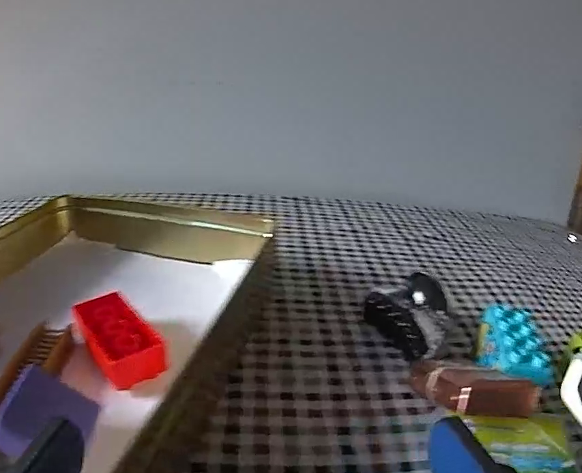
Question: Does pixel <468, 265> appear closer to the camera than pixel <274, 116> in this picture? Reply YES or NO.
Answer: YES

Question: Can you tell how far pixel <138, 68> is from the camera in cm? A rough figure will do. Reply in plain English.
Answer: The camera sees pixel <138, 68> at a depth of 45 centimeters.

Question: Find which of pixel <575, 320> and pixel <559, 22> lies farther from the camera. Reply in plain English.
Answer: Of pixel <575, 320> and pixel <559, 22>, the one sitting further away is pixel <559, 22>.

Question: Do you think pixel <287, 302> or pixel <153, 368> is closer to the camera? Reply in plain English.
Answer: Of pixel <287, 302> and pixel <153, 368>, the one in front from the camera's view is pixel <153, 368>.

